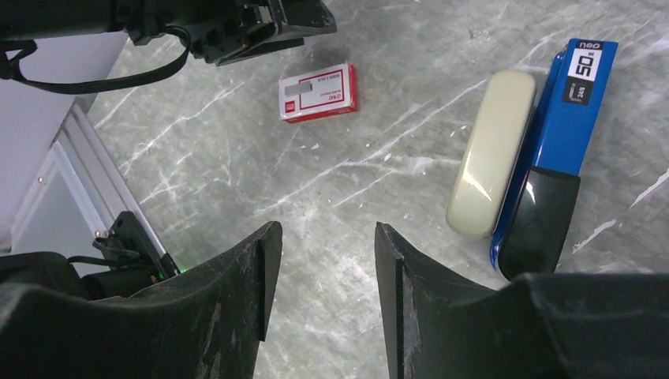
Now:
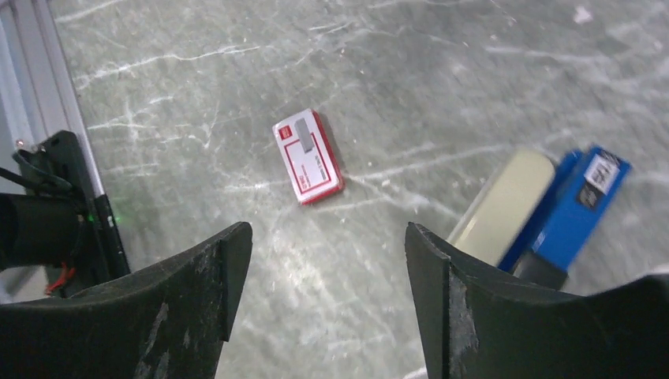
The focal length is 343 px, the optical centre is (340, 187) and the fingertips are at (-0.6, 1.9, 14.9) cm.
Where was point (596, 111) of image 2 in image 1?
[570, 6]
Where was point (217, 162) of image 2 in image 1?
[241, 193]
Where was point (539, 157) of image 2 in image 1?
[517, 74]
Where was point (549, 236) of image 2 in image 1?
[546, 146]
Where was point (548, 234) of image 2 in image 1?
[545, 145]
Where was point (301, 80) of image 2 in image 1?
[286, 94]
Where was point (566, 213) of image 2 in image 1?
[558, 117]
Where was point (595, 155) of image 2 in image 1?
[574, 49]
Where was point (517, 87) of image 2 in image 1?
[481, 17]
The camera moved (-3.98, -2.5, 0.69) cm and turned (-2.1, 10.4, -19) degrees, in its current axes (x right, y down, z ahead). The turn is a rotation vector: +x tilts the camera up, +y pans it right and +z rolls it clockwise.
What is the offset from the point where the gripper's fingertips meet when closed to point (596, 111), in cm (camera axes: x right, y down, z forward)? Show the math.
Match in image 1: (570, 6)
Lens distortion: small
Without the rotation = (570, 6) rotated by (2.1, -10.4, 19) degrees = (534, 78)
Parallax in x = 534 - 596 = -62 px
Pixels from centre = 534 - 340 = 194 px
Depth = (focal length * move right - pixels from centre * move ahead) / parallax = (343 * (-3.98) - 194 * 0.69) / (-62) = (-1365.14 - 133.86) / (-62) = -1499 / (-62) = 24.2 cm
Right of the camera = (x - centre x) * depth / focal length = (596 - 340) * 24.2 / 343 = 18.1 cm
Down from the camera = (y - centre y) * depth / focal length = (111 - 187) * 24.2 / 343 = -5.4 cm
Offset = (right, down, depth) - fingertips = (18.1, -5.4, 24.2) - (-0.6, 1.9, 14.9) = (18.7, -7.3, 9.3) cm
Would the fingertips close on that exact spot? no
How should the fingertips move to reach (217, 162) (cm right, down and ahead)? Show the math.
Match in image 1: (241, 193)
Lens distortion: small
Without the rotation = (241, 193) rotated by (2.1, -10.4, 19) degrees = (176, 135)
Parallax in x = 176 - 217 = -41 px
Pixels from centre = 176 - 340 = -164 px
Depth = (focal length * move right - pixels from centre * move ahead) / parallax = (343 * (-3.98) - (-164) * 0.69) / (-41) = (-1365.14 - (-113.16)) / (-41) = -1251.98 / (-41) = 30.5 cm
Right of the camera = (x - centre x) * depth / focal length = (217 - 340) * 30.5 / 343 = -10.9 cm
Down from the camera = (y - centre y) * depth / focal length = (162 - 187) * 30.5 / 343 = -2.2 cm
Offset = (right, down, depth) - fingertips = (-10.9, -2.2, 30.5) - (-0.6, 1.9, 14.9) = (-10.3, -4.1, 15.6) cm
Would the fingertips close on that exact spot? no
